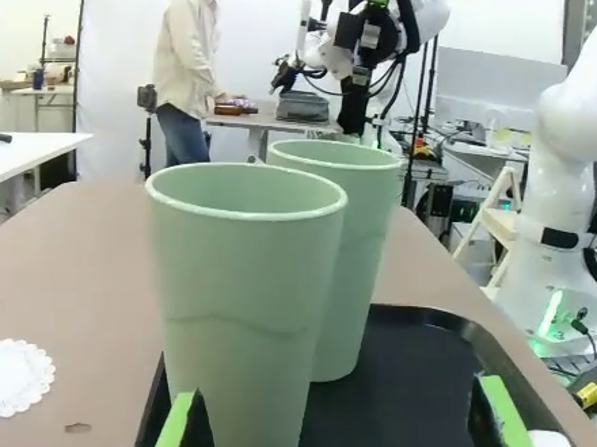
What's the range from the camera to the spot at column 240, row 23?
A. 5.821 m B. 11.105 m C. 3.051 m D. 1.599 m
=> C
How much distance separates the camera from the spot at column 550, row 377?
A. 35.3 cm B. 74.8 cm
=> A
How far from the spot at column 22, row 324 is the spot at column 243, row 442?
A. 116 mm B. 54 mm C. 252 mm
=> C
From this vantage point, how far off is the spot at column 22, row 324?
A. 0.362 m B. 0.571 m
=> A
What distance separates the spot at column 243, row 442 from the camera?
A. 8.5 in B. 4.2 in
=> A
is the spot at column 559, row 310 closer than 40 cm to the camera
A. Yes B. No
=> B
